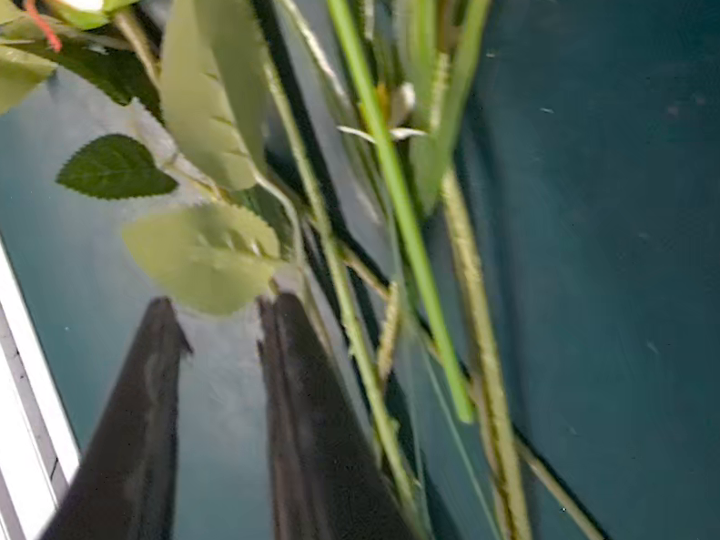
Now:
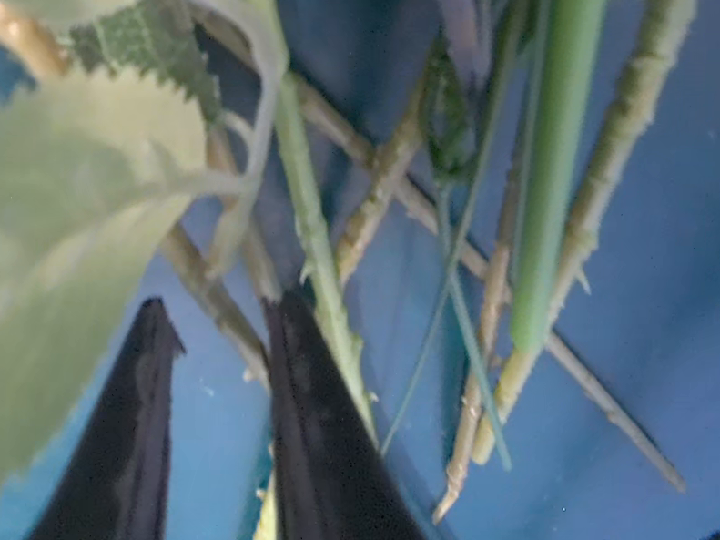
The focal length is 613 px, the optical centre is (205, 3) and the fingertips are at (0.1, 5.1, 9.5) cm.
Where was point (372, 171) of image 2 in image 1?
[386, 303]
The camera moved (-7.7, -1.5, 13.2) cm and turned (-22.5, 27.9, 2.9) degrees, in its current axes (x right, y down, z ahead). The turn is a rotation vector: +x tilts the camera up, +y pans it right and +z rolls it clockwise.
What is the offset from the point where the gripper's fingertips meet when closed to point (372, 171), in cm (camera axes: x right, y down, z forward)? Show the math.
In image 1: (386, 303)
Lens distortion: small
Corrected for the turn = (386, 303) rotated by (22.5, -27.9, -2.9) degrees = (82, 33)
Shift in x = 82 - 372 = -290 px
Pixels from centre = 82 - 205 = -123 px
Depth = (focal length * move right - pixels from centre * move ahead) / shift = (613 * (-7.7) - (-123) * 13.2) / (-290) = (-4720.1 - (-1623.6)) / (-290) = -3096.5 / (-290) = 10.7 cm
Right of the camera ~ 2.9 cm
Down from the camera ~ 2.7 cm
From the fingertips = (right, down, depth) - fingertips = (2.9, 2.7, 10.7) - (0.1, 5.1, 9.5) = (2.8, -2.4, 1.2) cm
Between the fingers? no
